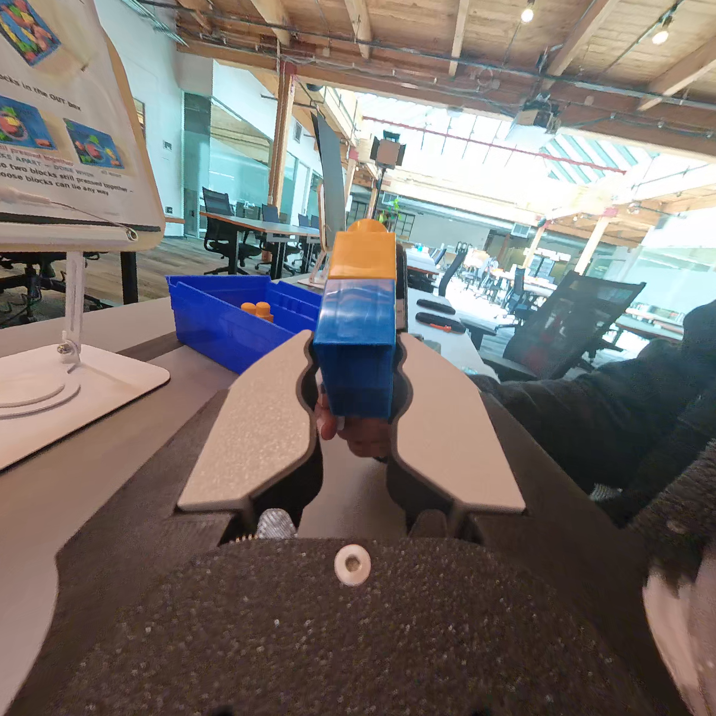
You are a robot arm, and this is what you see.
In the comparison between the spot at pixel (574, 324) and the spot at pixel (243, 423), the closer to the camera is the spot at pixel (243, 423).
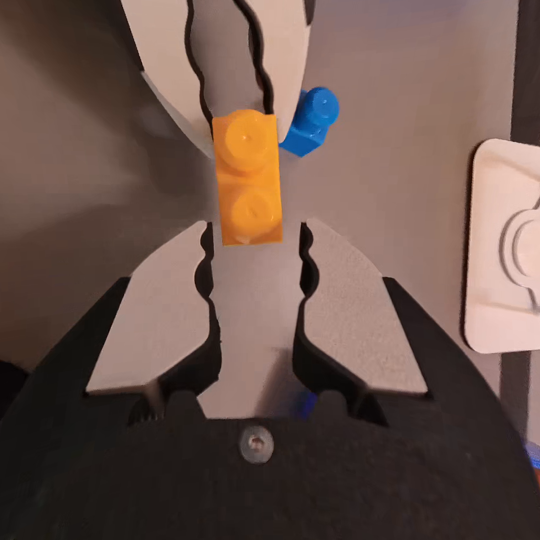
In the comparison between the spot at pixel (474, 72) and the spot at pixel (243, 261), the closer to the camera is the spot at pixel (243, 261).
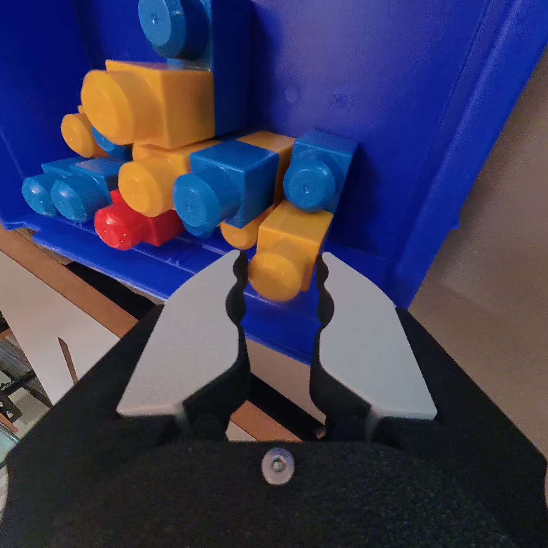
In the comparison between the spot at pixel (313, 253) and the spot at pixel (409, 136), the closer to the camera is the spot at pixel (313, 253).
